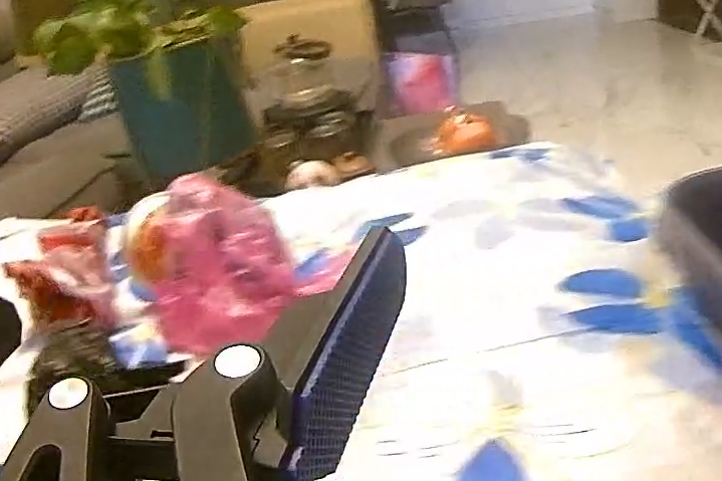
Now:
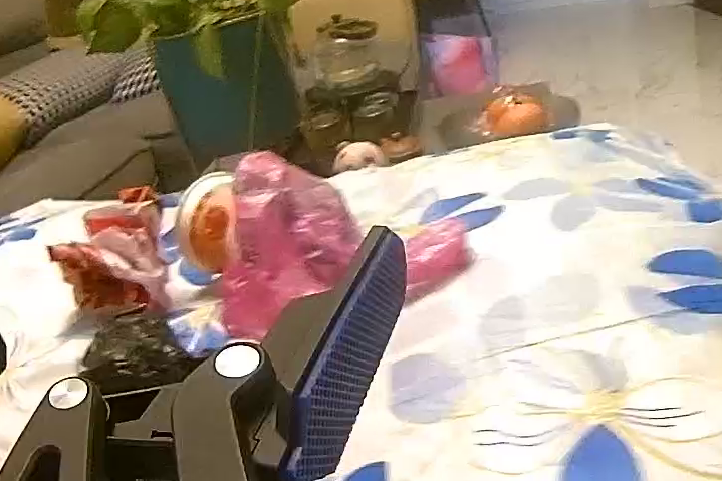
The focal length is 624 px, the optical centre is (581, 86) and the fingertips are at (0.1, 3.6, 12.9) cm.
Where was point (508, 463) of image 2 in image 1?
[407, 473]
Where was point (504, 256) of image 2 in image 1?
[423, 275]
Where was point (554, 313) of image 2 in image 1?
[464, 331]
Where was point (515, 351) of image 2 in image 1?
[422, 367]
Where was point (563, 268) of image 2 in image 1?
[478, 287]
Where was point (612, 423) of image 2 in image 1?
[506, 438]
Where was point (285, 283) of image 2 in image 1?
[213, 299]
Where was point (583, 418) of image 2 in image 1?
[480, 432]
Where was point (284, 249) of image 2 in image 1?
[212, 267]
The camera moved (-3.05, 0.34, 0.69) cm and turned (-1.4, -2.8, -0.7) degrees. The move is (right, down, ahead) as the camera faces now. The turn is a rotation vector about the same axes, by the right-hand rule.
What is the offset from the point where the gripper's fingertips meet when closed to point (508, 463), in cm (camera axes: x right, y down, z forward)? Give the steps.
Same point in image 1: (407, 473)
Lens distortion: too large to triangulate
Depth ≈ 18.9 cm
Right of the camera ≈ -2.6 cm
Down from the camera ≈ 13.3 cm
Offset = (right, down, depth) − fingertips = (-2.6, 13.3, 18.9) − (0.1, 3.6, 12.9) = (-2.7, 9.7, 6.0) cm
Would the fingertips close on that exact spot? no
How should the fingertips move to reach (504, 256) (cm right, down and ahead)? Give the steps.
Same point in image 1: (423, 275)
Lens distortion: too large to triangulate
Depth ≈ 32.0 cm
Right of the camera ≈ -4.1 cm
Down from the camera ≈ 9.0 cm
Offset = (right, down, depth) − fingertips = (-4.1, 9.0, 32.0) − (0.1, 3.6, 12.9) = (-4.2, 5.4, 19.1) cm
Would the fingertips close on that exact spot? no
